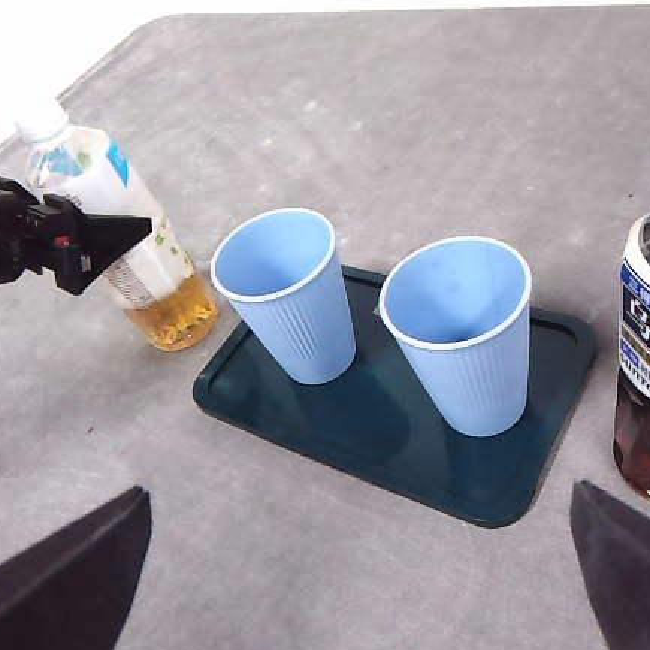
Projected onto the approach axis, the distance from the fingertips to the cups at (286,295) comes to 29 centimetres.
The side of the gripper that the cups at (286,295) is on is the left.
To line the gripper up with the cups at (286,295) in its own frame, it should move 5 centimetres to the left and 5 centimetres down.
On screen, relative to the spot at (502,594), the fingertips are higher.
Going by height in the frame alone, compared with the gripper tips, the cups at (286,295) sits higher.
